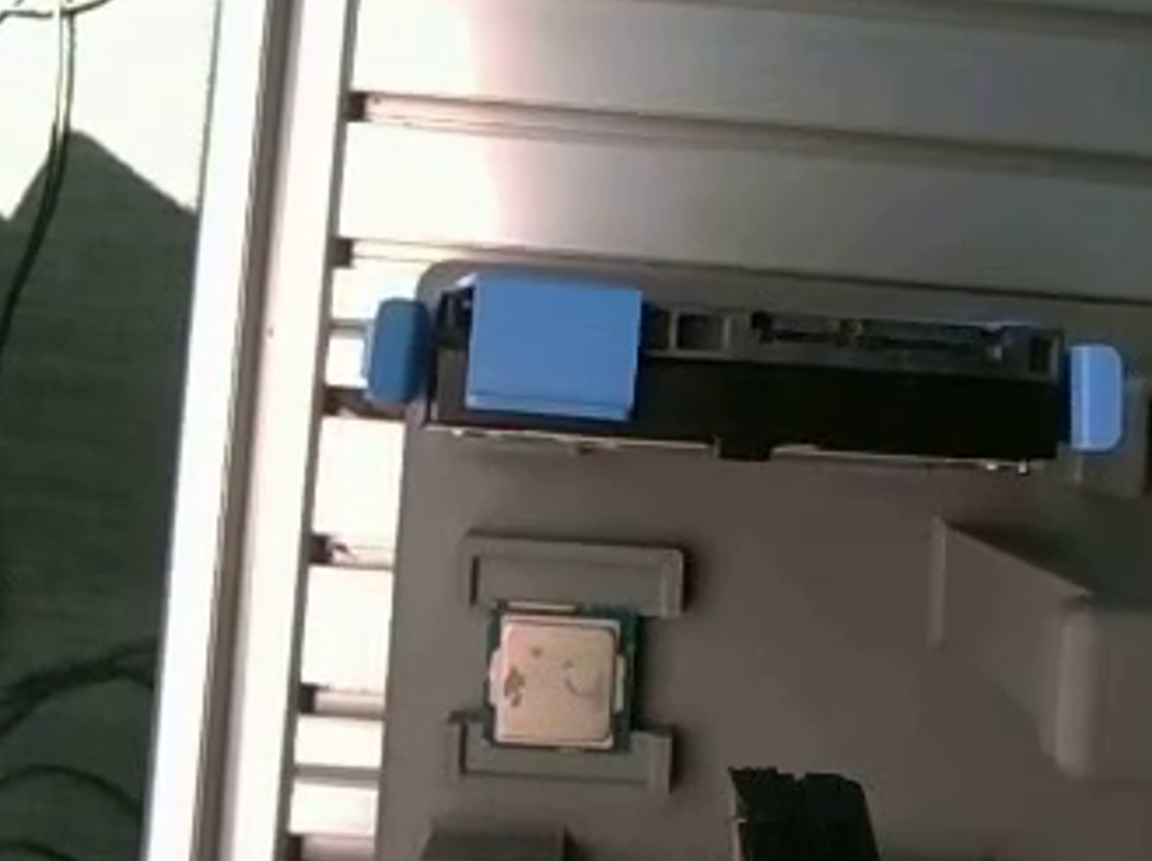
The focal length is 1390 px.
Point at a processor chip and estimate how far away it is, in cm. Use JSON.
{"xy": [558, 694], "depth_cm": 35.0}
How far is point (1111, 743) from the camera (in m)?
0.229
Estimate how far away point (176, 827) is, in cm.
36.3
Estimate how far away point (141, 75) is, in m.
1.207
